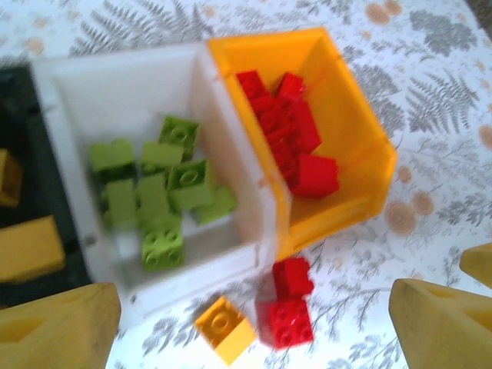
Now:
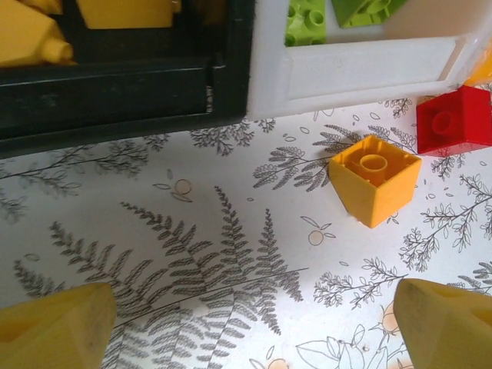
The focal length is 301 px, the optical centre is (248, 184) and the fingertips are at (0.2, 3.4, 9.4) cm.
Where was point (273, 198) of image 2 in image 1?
[158, 360]
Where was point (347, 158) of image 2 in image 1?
[205, 321]
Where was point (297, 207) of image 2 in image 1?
[177, 360]
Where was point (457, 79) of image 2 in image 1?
[267, 263]
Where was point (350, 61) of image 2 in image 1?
[181, 284]
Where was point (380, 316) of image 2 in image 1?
out of view
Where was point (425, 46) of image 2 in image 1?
[233, 258]
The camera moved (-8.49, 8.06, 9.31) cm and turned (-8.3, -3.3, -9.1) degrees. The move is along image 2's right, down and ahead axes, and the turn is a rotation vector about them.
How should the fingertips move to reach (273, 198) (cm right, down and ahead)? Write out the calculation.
Same point in image 1: (158, 360)
Lens distortion: small
Corrected for the turn = (158, 360) rotated by (8.3, 3.3, 9.1) degrees = (161, 290)
Disparity in x = 161 − 273 = -112 px
Pixels from centre = 161 − 248 = -87 px
Depth = (focal length × move right − pixels from centre × move ahead) / disparity = (301 × (-8.49) − (-87) × 9.31) / (-112) = (-2555.49 − (-809.97)) / (-112) = -1745.52 / (-112) = 15.6 cm
Right of the camera = (x − centre x) × depth / focal length = (273 − 248) × 15.6 / 301 = 1.3 cm
Down from the camera = (y − centre y) × depth / focal length = (198 − 184) × 15.6 / 301 = 0.7 cm
Offset = (right, down, depth) − fingertips = (1.3, 0.7, 15.6) − (0.2, 3.4, 9.4) = (1.1, -2.7, 6.2) cm
Would closing now pinch that exact spot? no
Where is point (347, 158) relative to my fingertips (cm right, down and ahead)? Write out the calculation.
Same point in image 1: (205, 321)
Lens distortion: small
Corrected for the turn = (205, 321) rotated by (8.3, 3.3, 9.1) degrees = (208, 264)
Disparity in x = 208 − 347 = -139 px
Pixels from centre = 208 − 248 = -40 px
Depth = (focal length × move right − pixels from centre × move ahead) / disparity = (301 × (-8.49) − (-40) × 9.31) / (-139) = (-2555.49 − (-372.4)) / (-139) = -2183.09 / (-139) = 15.7 cm
Right of the camera = (x − centre x) × depth / focal length = (347 − 248) × 15.7 / 301 = 5.2 cm
Down from the camera = (y − centre y) × depth / focal length = (158 − 184) × 15.7 / 301 = -1.4 cm
Offset = (right, down, depth) − fingertips = (5.2, -1.4, 15.7) − (0.2, 3.4, 9.4) = (5.0, -4.8, 6.3) cm
Would closing now pinch that exact spot? no
